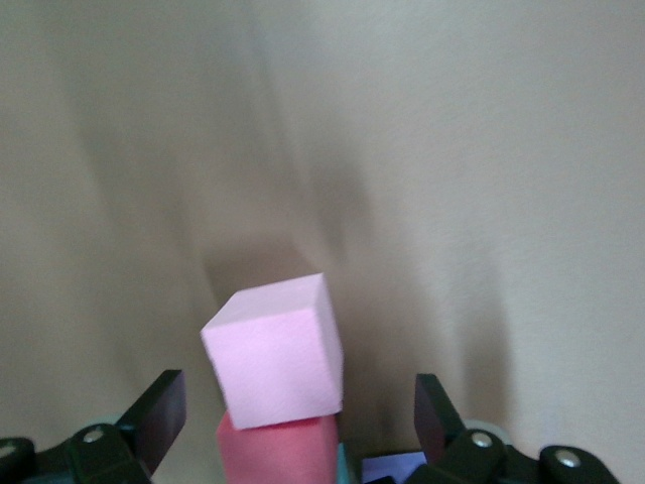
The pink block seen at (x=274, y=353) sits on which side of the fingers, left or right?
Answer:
left
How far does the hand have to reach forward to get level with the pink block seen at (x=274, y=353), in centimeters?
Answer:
3.2
